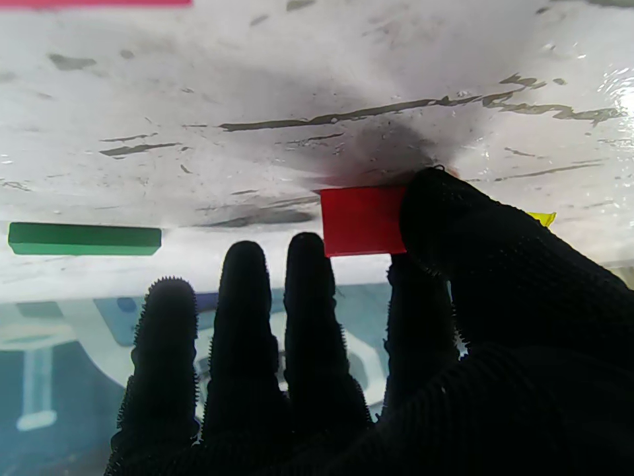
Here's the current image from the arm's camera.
In this photo, of the point at (633, 94) and the red domino at (362, 219), the one closer to the camera is the point at (633, 94).
The depth of the point at (143, 208) is 11 cm.
In camera coordinates, the point at (583, 125) has a depth of 8 cm.
The distance from the red domino at (362, 219) to the point at (143, 208) is 6 cm.
The camera sees the point at (481, 162) at a depth of 9 cm.
From the lens, the point at (177, 287) is about 13 cm away.
